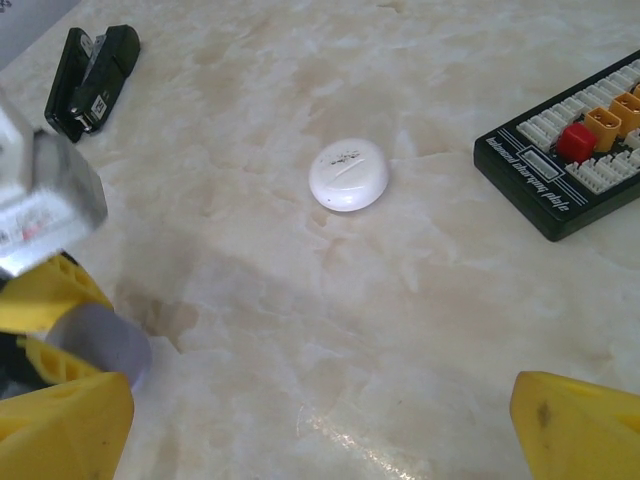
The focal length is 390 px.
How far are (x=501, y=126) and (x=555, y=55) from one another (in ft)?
0.288

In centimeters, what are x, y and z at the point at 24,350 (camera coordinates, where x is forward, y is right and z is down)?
(14.9, -11.4, 4.1)

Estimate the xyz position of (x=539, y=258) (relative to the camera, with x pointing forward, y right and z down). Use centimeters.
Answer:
(19.2, 10.8, 0.7)

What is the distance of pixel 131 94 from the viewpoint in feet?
1.285

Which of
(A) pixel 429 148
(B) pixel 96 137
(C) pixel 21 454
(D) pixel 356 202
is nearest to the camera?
(C) pixel 21 454

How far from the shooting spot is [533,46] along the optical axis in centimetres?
26.5

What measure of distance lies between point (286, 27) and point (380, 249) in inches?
10.43

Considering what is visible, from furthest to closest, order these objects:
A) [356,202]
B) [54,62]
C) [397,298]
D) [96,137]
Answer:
[54,62] > [96,137] > [356,202] > [397,298]

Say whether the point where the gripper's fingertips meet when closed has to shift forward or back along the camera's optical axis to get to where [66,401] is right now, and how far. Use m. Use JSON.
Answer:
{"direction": "back", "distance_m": 0.019}

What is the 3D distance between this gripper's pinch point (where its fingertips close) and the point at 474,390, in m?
0.107

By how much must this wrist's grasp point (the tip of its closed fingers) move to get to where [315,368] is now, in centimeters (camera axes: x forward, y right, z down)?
(10.4, -0.3, 2.7)

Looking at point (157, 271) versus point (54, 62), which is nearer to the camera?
point (157, 271)

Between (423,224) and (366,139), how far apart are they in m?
0.080

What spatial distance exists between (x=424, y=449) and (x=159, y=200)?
0.244 meters

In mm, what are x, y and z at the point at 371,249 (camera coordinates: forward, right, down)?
(222, 29, 3)

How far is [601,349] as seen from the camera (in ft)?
0.542

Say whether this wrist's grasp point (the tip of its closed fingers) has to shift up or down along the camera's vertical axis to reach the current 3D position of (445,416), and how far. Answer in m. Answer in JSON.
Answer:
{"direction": "down", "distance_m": 0.039}

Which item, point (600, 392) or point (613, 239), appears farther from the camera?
point (613, 239)

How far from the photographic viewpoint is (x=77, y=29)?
1.385ft

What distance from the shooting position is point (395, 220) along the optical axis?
0.227 meters

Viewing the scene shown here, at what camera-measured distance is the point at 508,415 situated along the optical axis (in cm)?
16.3

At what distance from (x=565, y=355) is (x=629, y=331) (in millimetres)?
28

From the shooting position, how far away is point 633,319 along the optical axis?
0.167 m

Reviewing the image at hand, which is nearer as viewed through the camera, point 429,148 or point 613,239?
point 613,239

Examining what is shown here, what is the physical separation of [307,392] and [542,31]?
0.283m

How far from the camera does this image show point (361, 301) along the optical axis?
8.20 inches

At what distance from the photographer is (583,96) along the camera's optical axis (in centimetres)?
21.3
